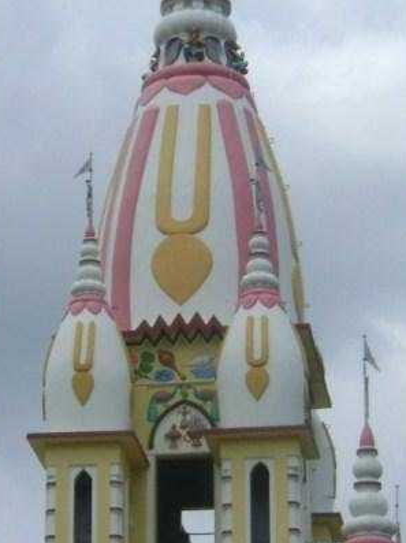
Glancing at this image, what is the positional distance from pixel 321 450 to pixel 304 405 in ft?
17.8

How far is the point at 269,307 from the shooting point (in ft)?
118

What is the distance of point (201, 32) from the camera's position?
133ft

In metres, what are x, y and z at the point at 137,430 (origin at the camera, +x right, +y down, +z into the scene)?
(-1.03, 2.50, 36.57)

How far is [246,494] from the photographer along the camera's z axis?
3485 centimetres

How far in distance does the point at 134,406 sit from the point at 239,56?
7.49 meters

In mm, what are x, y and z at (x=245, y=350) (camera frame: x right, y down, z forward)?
(648, 1213, 35520)

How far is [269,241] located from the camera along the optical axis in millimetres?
37727

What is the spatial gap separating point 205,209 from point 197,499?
4.71 meters

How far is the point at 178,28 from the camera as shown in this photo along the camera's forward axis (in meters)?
40.7

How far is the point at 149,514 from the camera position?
36.0 m

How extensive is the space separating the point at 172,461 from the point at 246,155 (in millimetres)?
5358

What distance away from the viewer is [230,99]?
39.3 metres

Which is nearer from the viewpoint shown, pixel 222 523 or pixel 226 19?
pixel 222 523

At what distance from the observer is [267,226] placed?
37884 mm

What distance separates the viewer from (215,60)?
4032 centimetres

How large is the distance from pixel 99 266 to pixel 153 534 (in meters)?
4.44

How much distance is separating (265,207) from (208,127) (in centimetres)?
171

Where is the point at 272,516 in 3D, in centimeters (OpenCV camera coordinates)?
(104, 366, 3470)
